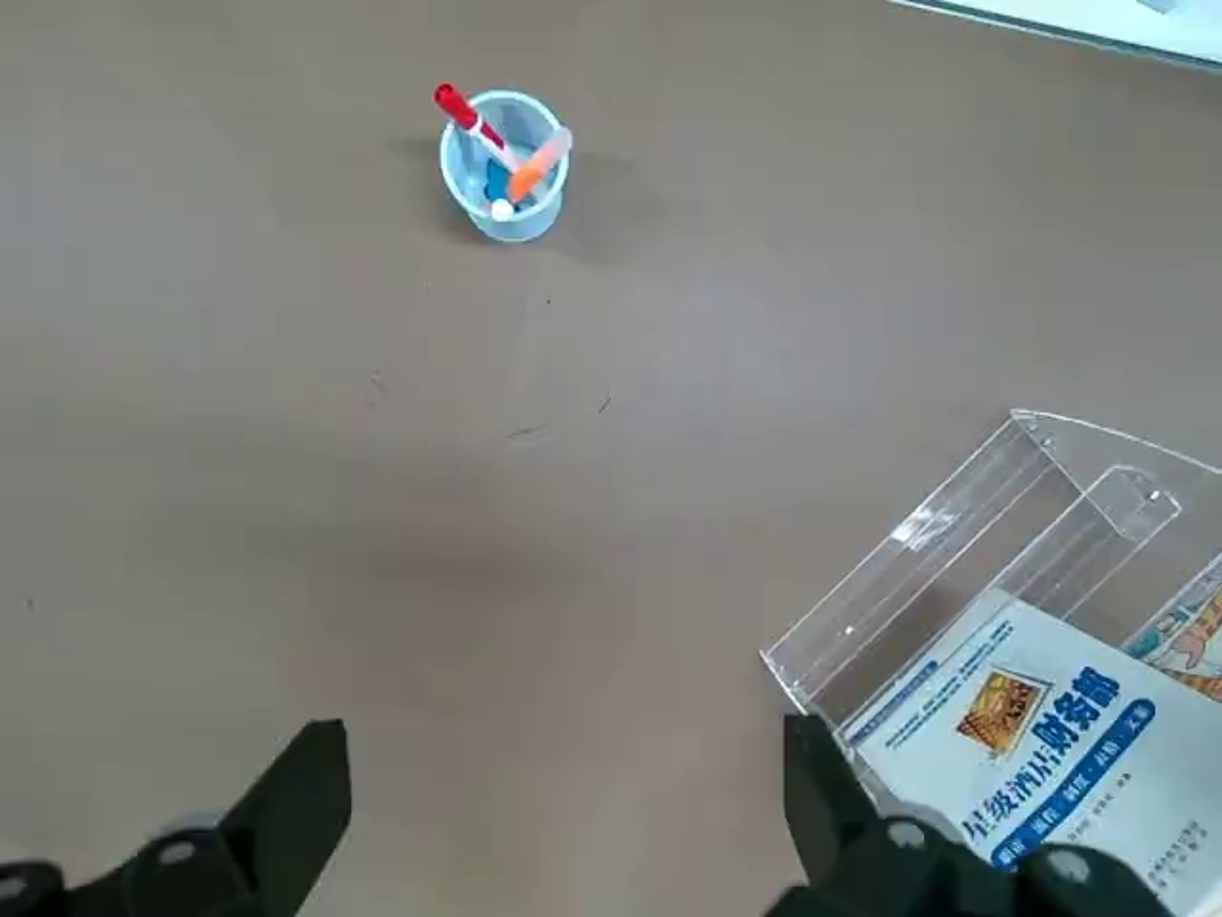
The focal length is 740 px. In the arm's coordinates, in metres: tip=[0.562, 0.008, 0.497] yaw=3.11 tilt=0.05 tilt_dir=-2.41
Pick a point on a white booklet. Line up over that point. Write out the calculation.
White booklet: pixel (1028, 730)
Spot straight below the gripper: (586, 478)
Error right in the picture ≈ 0.288 m
Error up in the picture ≈ -0.151 m
Picture right, in the arm's axes = (cos(yaw), sin(yaw)) = (cos(3.11), sin(3.11)) = (-1.000, 0.032)
Picture up, in the arm's axes = (-sin(yaw), cos(yaw)) = (-0.032, -1.000)
Move = error right × picture right + error up × picture up = 0.288 × (-1.000, 0.032) + (-0.151) × (-0.032, -1.000) = (-0.283, 0.160) m
New position = tip + move = (0.562, 0.008) + (-0.283, 0.160) = (0.279, 0.168) m
Length of the move = √((-0.283)² + 0.160²) = 0.325 m
Lined up to begin with (within 0.02 m)? 0.325 ≥ 0.02, so no
